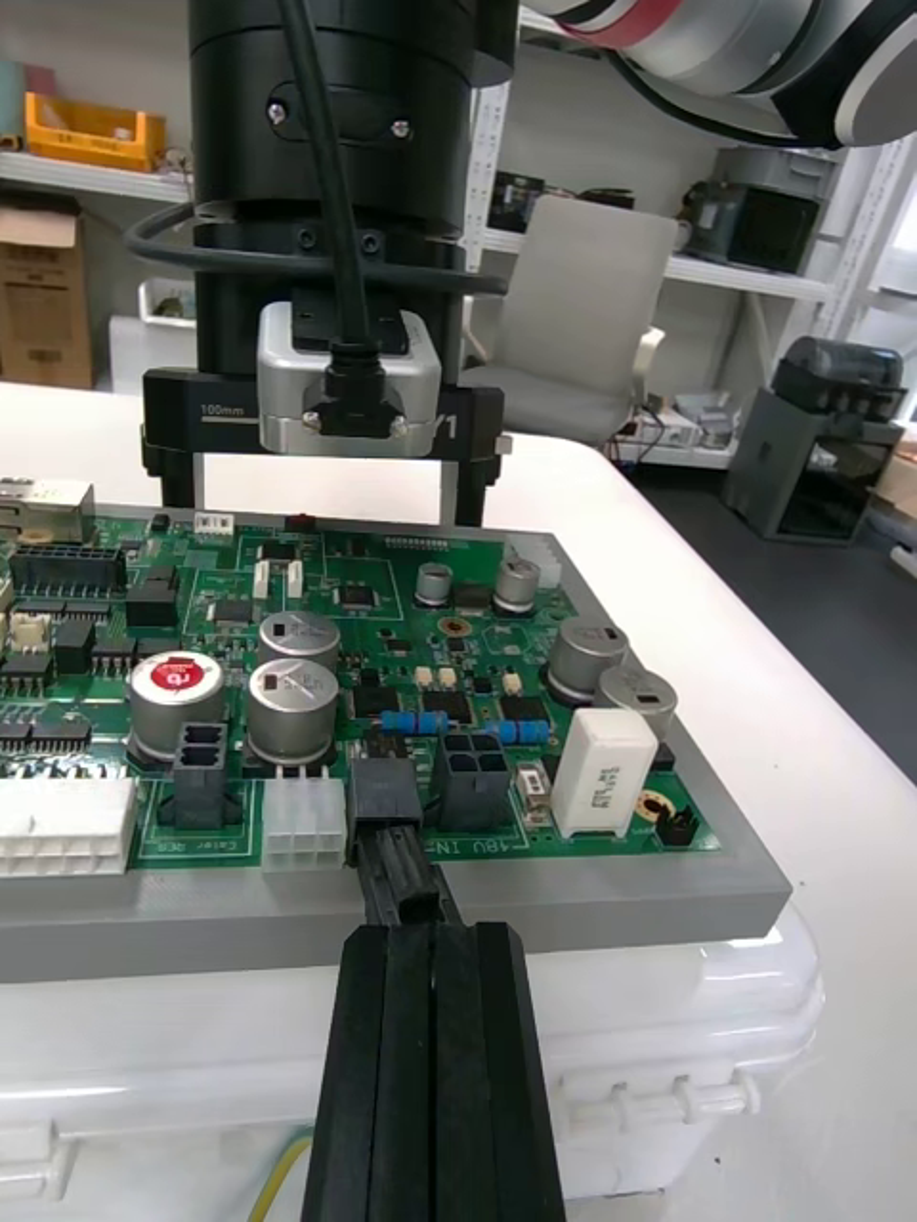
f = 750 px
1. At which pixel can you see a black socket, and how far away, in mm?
(x=379, y=781), 132 mm
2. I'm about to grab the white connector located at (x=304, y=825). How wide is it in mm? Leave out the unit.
14
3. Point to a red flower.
Not visible.
